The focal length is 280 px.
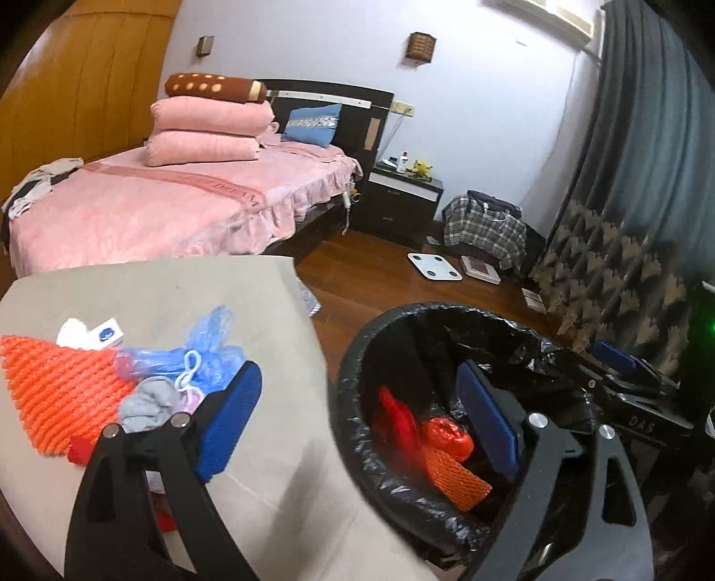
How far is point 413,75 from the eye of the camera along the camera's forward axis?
1532 millimetres

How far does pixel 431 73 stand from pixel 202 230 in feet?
6.362

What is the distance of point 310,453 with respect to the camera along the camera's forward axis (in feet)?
0.628

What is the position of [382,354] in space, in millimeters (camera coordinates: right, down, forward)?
(26, 70, 311)

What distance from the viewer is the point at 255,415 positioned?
0.207 m

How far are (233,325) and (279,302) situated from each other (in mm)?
70

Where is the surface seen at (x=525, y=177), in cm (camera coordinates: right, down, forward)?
(125.8, -88.1, 167.2)

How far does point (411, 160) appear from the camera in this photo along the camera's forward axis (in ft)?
6.121

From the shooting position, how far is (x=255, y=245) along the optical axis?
0.857 m

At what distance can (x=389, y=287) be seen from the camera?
1.394m

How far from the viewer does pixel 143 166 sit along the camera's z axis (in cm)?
93.0

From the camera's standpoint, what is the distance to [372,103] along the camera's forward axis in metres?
1.680

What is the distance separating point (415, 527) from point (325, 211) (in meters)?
1.386

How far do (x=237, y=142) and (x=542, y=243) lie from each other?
207.3cm

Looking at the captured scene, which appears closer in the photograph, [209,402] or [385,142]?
[209,402]

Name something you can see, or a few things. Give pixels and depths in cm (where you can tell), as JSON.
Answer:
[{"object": "crumpled red plastic bag", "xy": [447, 438], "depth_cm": 34.6}, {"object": "orange mesh", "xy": [49, 389]}, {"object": "grey cloth", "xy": [147, 402], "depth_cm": 12.9}, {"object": "red cloth", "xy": [397, 424]}, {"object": "blue plastic bag", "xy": [209, 348], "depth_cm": 21.2}, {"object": "black liner", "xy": [352, 357], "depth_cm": 26.8}]

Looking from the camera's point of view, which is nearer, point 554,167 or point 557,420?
point 557,420

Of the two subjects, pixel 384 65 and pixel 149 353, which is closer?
pixel 149 353
